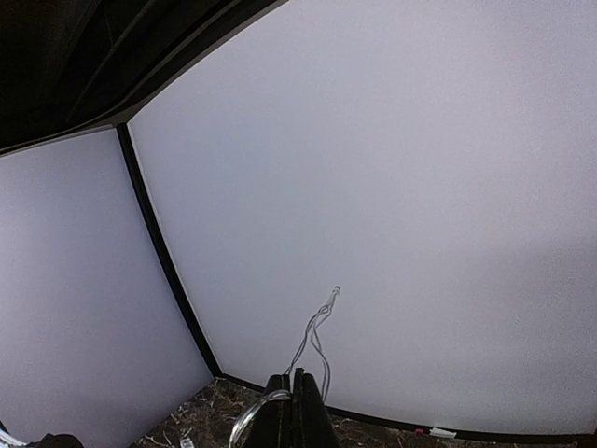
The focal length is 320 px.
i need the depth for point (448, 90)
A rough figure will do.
397mm
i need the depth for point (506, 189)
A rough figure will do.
393mm
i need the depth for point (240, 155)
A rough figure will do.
677mm
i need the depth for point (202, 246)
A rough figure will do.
874mm
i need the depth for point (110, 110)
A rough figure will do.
3485mm
